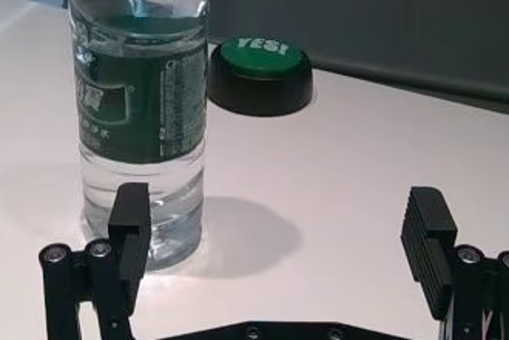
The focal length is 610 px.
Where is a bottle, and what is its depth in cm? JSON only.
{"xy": [139, 42], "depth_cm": 24.8}
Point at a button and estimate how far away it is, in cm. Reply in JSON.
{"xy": [262, 71], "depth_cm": 45.0}
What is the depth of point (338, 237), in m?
0.346
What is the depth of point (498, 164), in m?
0.423
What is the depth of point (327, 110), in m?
0.474
